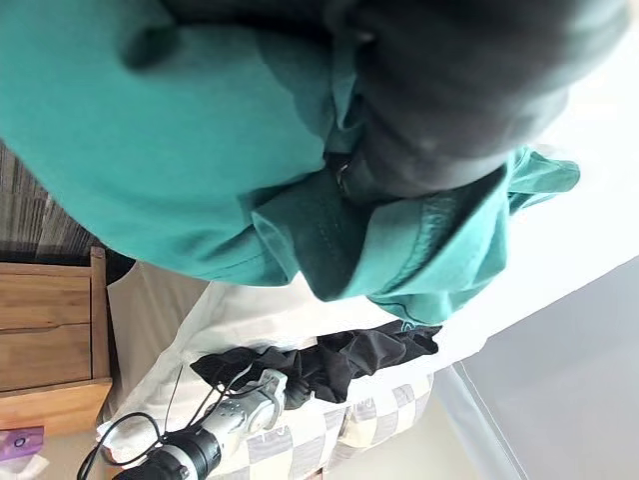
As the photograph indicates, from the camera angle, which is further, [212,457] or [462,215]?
[212,457]

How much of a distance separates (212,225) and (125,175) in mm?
28

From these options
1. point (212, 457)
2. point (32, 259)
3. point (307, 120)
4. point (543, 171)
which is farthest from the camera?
point (32, 259)

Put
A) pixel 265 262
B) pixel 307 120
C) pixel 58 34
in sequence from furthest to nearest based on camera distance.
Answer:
1. pixel 265 262
2. pixel 307 120
3. pixel 58 34

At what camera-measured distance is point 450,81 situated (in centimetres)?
5.2

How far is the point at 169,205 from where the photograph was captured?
0.097 metres

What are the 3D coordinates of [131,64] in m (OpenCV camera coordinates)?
(-0.044, -0.041, 0.067)

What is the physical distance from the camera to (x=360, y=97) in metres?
0.075

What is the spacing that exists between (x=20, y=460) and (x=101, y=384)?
32.6 cm

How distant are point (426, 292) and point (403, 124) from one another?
0.194 ft

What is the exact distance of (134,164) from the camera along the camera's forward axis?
0.086 metres

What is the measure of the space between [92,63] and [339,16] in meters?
0.055

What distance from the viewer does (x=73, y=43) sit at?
62mm

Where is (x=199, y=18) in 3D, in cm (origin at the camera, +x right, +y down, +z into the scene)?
(-2.7, -4.9, 6.4)

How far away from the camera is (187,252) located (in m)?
0.112

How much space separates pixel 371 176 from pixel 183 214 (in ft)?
0.206

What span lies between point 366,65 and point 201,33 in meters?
0.037

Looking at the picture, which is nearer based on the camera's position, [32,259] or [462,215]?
[462,215]

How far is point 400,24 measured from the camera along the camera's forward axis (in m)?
0.048

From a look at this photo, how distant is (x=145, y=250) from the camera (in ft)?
0.362

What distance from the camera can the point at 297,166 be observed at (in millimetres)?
97

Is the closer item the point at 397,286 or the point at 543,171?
the point at 397,286

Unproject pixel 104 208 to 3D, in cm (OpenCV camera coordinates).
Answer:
(-7.2, -1.3, 9.7)
